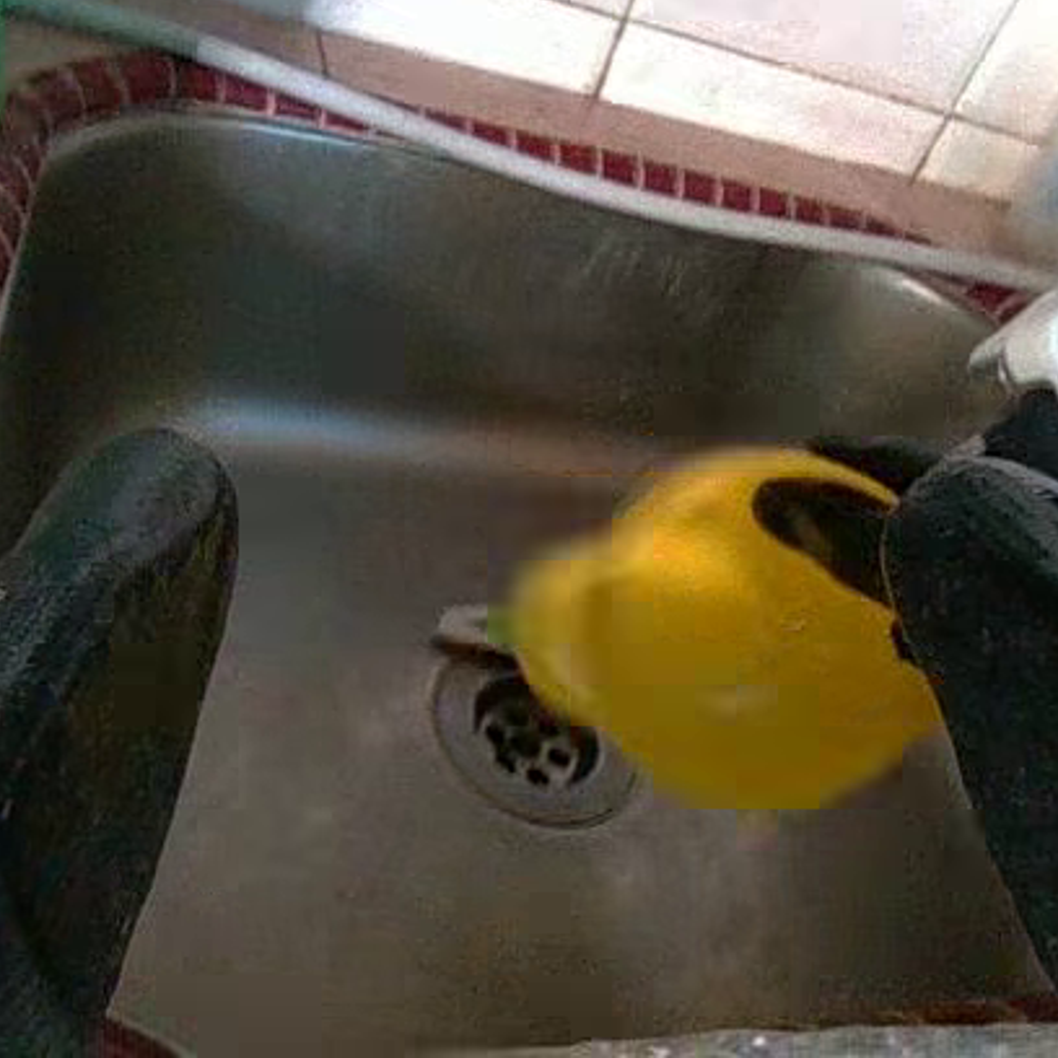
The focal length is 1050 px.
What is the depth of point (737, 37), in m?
0.489
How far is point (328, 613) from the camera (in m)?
0.407
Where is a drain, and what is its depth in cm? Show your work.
Location: (535, 766)
Edge pixels: (438, 682), (605, 817)
Span in the image = √((605 − 438)² + (817 − 682)²) = 215 px
Actual span ≈ 7.9 cm
Distance = focal length × actual span / span in the image = 1050 × 7.9 / 215 = 38.6 cm
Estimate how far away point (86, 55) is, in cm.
35.0
